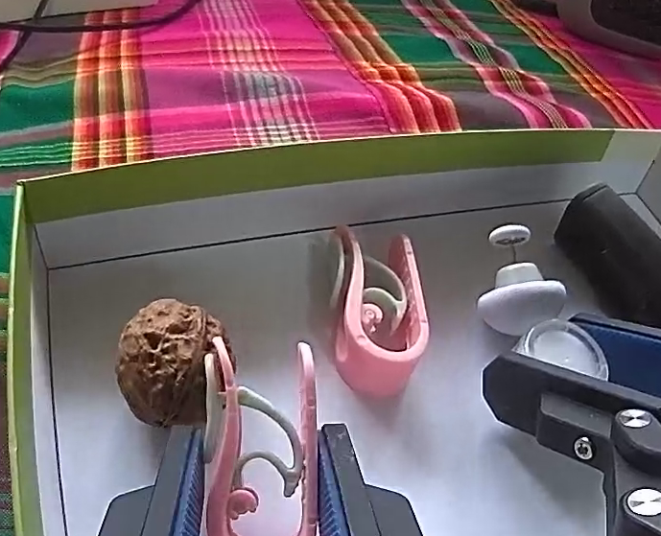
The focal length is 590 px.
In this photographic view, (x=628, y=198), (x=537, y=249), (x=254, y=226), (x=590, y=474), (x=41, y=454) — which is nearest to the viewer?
(x=41, y=454)

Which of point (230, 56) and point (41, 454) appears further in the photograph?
point (230, 56)

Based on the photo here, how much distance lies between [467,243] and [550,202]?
4.7cm

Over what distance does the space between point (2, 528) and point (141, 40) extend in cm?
22.9

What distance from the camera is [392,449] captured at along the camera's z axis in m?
0.142

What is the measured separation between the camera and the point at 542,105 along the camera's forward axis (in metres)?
0.270

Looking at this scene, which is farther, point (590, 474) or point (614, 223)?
point (614, 223)

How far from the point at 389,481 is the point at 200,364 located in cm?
5.4

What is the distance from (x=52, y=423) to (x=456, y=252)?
132mm

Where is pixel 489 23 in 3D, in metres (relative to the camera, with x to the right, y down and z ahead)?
(0.106, -0.157, 0.349)

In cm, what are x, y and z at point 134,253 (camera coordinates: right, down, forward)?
(-5.7, -0.4, 16.6)

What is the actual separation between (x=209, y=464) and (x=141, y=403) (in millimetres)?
24

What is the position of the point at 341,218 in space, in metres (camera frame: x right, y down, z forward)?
(0.003, -0.016, 0.185)

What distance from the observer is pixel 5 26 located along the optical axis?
9.44 inches

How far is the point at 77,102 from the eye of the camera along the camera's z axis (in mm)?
218

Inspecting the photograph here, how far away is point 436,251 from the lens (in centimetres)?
19.1

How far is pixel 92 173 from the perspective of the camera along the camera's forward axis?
143mm

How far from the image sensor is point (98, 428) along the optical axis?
132 mm

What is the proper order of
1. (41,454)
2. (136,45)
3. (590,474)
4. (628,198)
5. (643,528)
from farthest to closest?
(136,45), (628,198), (590,474), (41,454), (643,528)

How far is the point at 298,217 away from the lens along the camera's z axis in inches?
7.05

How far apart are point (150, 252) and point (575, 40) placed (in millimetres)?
331

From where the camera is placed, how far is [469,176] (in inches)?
7.54
